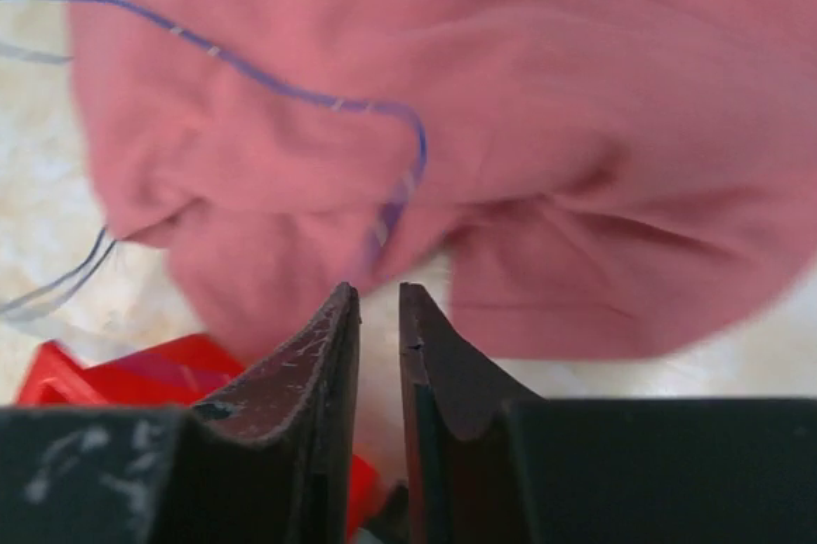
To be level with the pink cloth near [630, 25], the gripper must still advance 0.08 m.
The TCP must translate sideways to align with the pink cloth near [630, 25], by 0.07 m to the right.
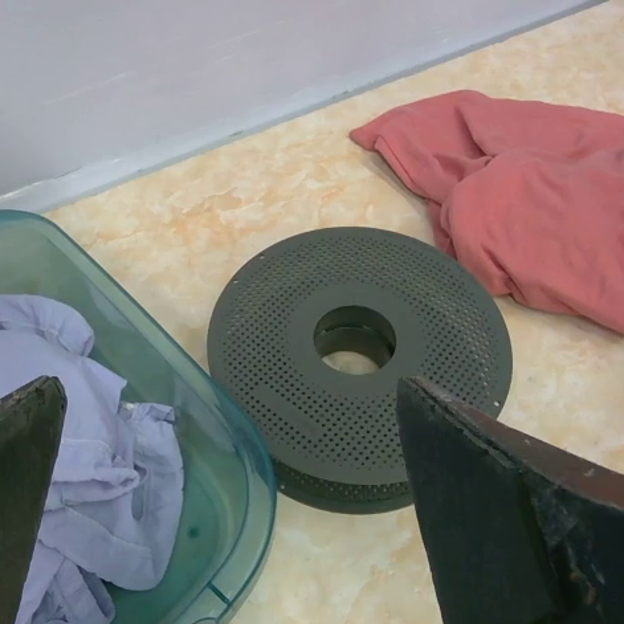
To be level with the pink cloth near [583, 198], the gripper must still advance 0.28 m.
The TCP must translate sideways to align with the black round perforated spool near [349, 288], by 0.09 m to the right.
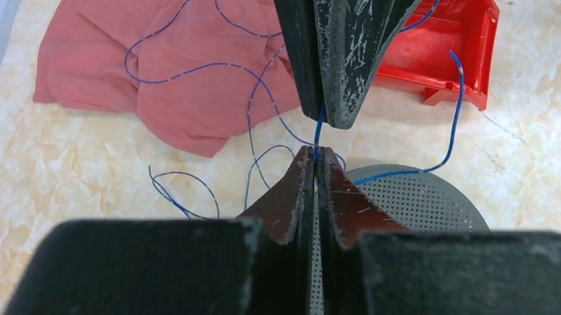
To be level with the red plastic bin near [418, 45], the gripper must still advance 0.26 m.
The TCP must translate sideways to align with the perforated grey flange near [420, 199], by 0.10 m to the right.
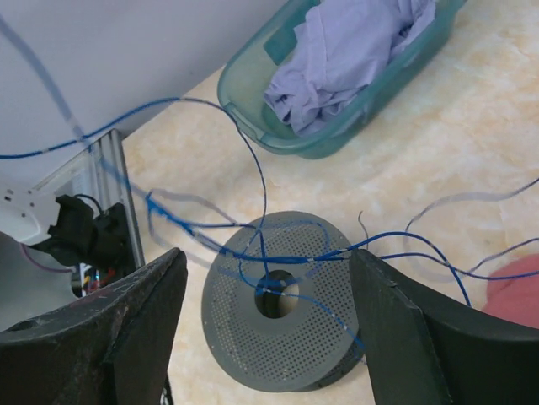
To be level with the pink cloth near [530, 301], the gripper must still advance 0.06 m.
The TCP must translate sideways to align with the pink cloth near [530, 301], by 0.23 m to the right.
